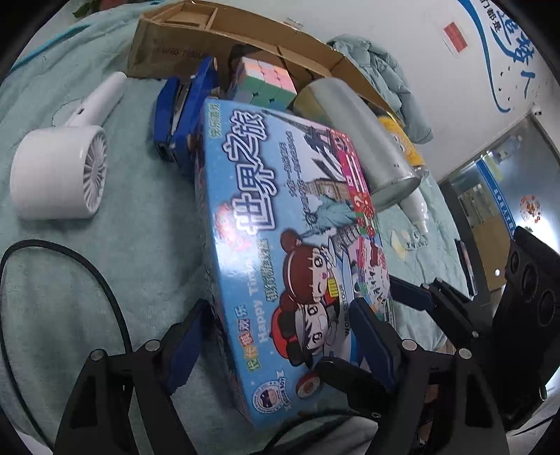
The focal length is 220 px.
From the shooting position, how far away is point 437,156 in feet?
5.895

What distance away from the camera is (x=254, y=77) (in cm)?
17.0

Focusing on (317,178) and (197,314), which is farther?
(317,178)

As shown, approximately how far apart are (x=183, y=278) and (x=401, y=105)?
2.913 feet

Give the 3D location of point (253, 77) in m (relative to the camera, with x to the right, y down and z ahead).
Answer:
(-0.026, -0.164, 0.169)

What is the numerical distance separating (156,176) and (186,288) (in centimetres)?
9.1

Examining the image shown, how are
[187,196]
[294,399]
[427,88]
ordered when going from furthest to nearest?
[427,88], [187,196], [294,399]

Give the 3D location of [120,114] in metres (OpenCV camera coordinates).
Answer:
(-0.158, -0.125, 0.142)

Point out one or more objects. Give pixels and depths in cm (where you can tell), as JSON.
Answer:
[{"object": "teal blanket", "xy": [140, 228], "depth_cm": 12.1}, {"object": "blue board-game box", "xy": [280, 217], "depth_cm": 10.9}, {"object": "white hand fan", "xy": [60, 168]}, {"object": "black cable", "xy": [88, 266]}]

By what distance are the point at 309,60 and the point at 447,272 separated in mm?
680

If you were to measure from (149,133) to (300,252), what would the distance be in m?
0.171

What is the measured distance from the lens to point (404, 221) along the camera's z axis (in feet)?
1.024

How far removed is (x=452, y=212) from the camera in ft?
7.080

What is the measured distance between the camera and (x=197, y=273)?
0.404 feet

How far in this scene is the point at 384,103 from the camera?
0.393m

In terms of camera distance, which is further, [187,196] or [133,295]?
[187,196]

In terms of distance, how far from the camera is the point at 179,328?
0.275ft

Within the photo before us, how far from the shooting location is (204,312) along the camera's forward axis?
0.102 metres
